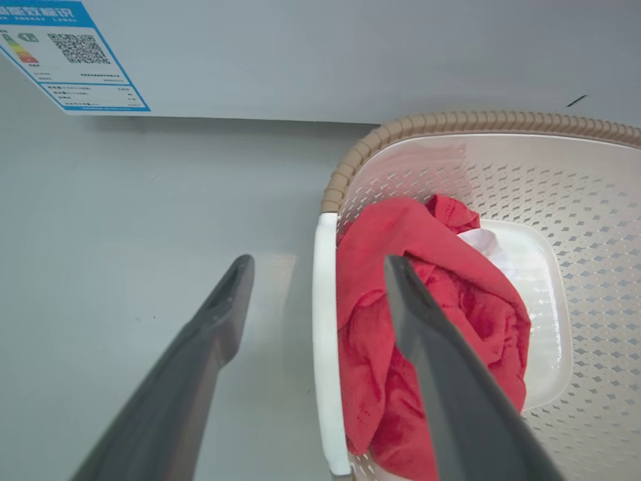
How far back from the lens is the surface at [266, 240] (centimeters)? 31.2 cm.
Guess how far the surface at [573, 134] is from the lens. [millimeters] 202 mm.
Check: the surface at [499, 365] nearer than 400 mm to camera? Yes.
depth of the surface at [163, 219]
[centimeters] 29.9 cm.
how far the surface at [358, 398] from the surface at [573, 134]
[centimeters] 20.8 cm.
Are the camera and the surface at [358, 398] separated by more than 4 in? Yes.
